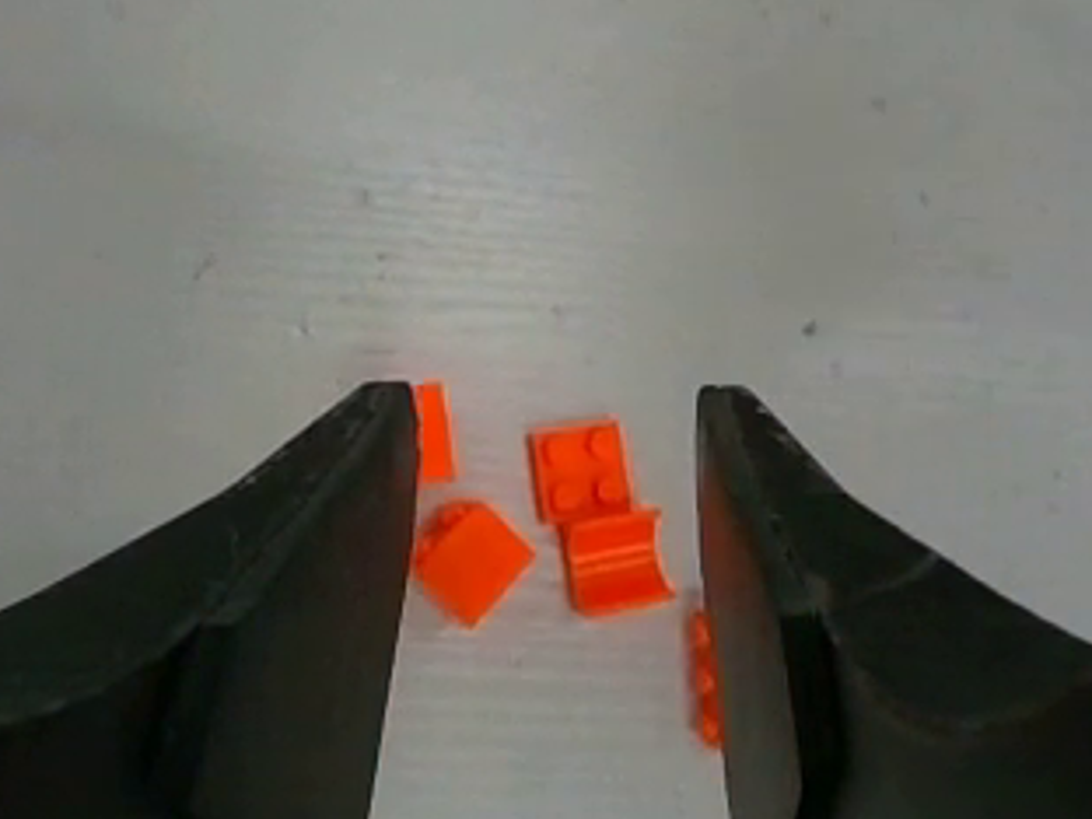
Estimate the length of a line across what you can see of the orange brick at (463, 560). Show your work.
Physical size ≈ 1.6 cm
Opposite edges: (430, 594), (502, 523)
Size in the image = sqrt((502 - 430)^2 + (594 - 523)^2) = 101 px
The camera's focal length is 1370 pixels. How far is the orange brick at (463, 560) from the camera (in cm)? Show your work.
Depth = focal length * physical size / size in the image = 1370 * 1.6 / 101 = 21.7 cm
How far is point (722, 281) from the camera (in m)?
0.255
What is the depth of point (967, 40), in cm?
28.3
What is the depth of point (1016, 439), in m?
0.271
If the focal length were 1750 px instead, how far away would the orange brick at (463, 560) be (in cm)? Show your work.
Depth = focal length * physical size / size in the image = 1750 * 1.6 / 101 = 27.7 cm
